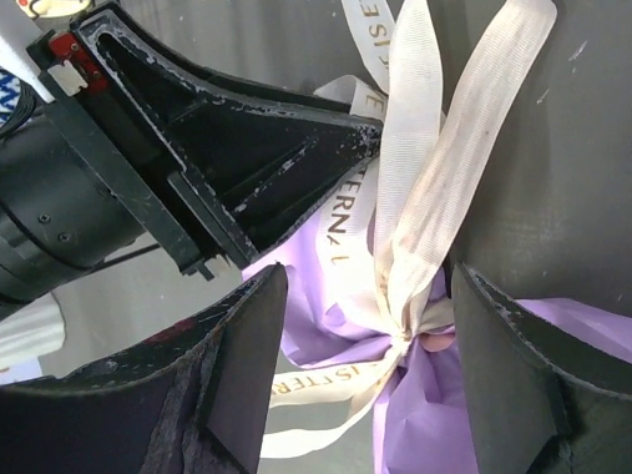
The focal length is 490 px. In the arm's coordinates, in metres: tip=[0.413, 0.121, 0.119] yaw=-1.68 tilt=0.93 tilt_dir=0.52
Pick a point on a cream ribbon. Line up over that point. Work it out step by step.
Cream ribbon: at (419, 188)
Going straight down, the gripper lands at: (504, 224)
Error right in the image ≈ -0.018 m
Error up in the image ≈ 0.019 m
Image right, in the arm's axes = (cos(yaw), sin(yaw)) = (cos(-1.68), sin(-1.68)) = (-0.109, -0.994)
Image up, in the arm's axes = (-sin(yaw), cos(yaw)) = (0.994, -0.109)
Move = error right * image right + error up * image up = -0.018 * (-0.109, -0.994) + 0.019 * (0.994, -0.109) = (0.021, 0.016) m
Target = tip + move = (0.413, 0.121) + (0.021, 0.016) = (0.434, 0.137) m
Distance to move = sqrt(0.021^2 + 0.016^2) = 0.026 m
Lined up already (within 0.02 m)? 0.026 >= 0.02, so no
